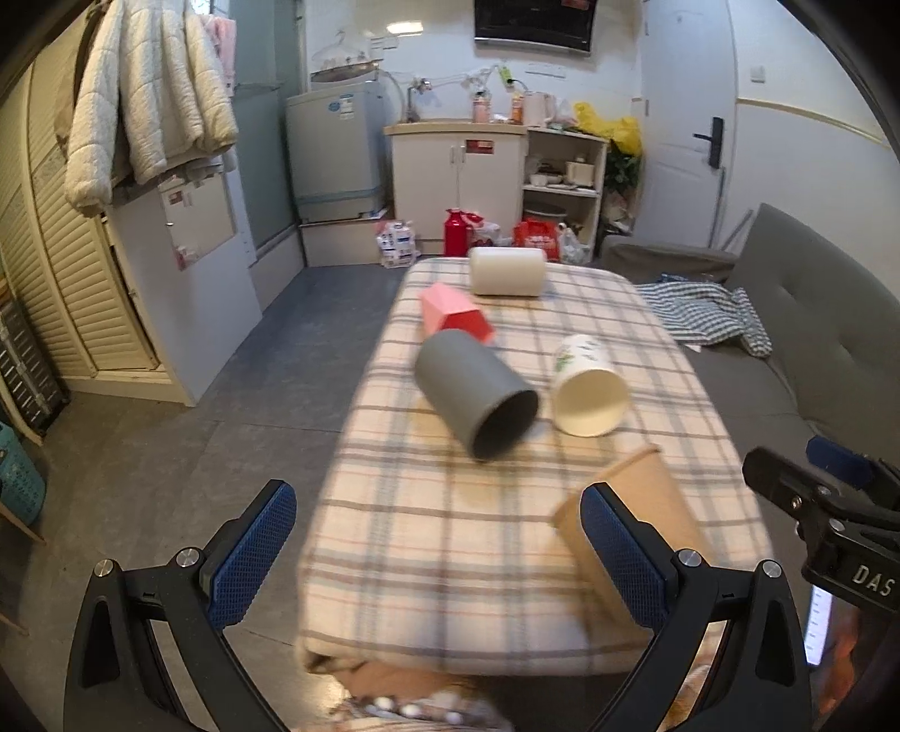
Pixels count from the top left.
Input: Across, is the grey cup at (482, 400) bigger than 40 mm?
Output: Yes.
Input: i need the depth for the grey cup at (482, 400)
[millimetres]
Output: It's about 242 mm away.
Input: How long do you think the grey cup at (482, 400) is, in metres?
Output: Somewhere around 0.115 m.
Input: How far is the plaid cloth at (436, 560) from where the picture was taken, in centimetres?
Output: It's roughly 21.6 cm from the lens.
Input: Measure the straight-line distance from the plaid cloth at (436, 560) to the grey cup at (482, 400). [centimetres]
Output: It's about 11.7 cm.
